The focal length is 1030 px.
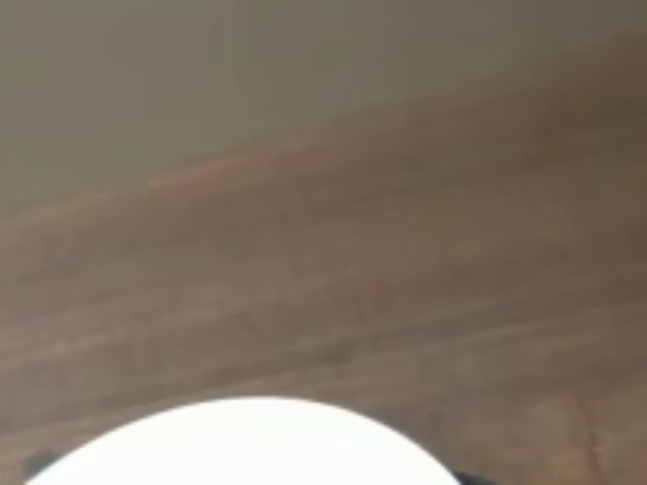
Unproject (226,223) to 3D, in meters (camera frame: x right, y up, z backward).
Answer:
(-0.053, 0.011, -0.560)

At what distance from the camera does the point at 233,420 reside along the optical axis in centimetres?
35.6

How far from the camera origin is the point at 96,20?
0.587 m

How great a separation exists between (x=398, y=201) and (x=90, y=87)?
0.683ft

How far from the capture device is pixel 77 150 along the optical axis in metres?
0.631

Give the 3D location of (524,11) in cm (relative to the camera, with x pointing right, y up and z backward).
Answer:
(11.6, 13.5, -59.9)

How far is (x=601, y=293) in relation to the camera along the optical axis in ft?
1.386

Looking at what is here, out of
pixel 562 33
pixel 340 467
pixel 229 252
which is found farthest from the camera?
pixel 562 33

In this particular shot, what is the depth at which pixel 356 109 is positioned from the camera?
2.057 feet

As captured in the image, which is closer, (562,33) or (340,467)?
(340,467)

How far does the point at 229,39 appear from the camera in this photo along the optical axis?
1.962ft

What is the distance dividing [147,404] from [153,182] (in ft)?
0.717

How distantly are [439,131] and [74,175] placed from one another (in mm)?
230

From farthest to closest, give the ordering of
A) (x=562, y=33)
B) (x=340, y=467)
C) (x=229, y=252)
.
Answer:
(x=562, y=33) → (x=229, y=252) → (x=340, y=467)

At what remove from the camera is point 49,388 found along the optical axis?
47.3cm

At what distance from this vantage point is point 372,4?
59.2 cm

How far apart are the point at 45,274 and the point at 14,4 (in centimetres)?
15.8

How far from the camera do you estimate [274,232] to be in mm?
536

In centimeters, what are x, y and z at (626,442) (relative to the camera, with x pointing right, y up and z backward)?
(9.8, -6.5, -35.2)

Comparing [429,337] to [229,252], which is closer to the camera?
[429,337]

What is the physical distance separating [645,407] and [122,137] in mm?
373

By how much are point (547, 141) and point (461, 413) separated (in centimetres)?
20.1

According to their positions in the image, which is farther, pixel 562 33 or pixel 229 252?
pixel 562 33
